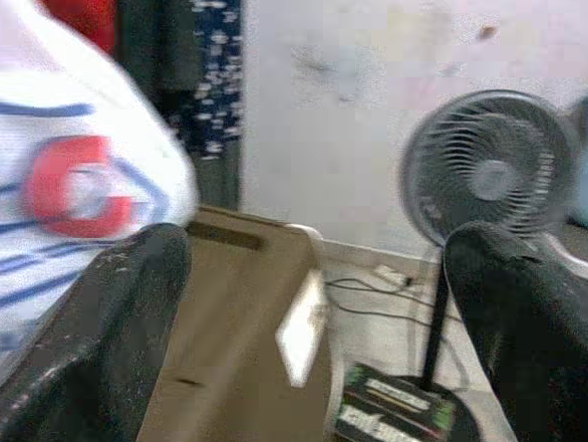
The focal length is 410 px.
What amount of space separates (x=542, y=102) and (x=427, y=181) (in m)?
0.191

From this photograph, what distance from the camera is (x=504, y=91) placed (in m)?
0.593

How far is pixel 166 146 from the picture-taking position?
33.6 cm

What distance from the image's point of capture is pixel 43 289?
0.221m

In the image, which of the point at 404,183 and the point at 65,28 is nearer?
the point at 65,28

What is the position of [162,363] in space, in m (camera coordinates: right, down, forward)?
(-0.027, 0.030, 0.085)

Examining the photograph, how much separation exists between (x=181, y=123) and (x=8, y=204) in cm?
77.2

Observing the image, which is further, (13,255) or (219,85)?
(219,85)

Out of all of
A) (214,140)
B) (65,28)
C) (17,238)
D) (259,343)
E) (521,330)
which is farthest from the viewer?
(214,140)

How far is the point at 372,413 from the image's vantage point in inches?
32.73

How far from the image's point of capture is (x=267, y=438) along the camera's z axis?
26.4cm

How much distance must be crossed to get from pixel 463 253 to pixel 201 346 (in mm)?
187

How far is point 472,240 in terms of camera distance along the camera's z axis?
0.091 metres

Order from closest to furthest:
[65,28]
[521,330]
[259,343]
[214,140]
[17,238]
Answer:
[521,330], [17,238], [259,343], [65,28], [214,140]

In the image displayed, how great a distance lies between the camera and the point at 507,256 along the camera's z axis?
0.257ft

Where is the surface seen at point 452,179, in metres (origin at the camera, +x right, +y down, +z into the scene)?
(0.241, -0.064, 0.626)

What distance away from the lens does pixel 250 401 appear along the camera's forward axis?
0.798ft

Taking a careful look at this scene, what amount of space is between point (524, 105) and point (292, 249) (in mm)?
455

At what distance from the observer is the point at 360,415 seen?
0.831m

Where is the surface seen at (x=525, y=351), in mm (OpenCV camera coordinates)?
(39, 22, 70)

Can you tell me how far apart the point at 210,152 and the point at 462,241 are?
900mm

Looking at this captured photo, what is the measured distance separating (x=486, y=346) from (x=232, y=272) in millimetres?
251
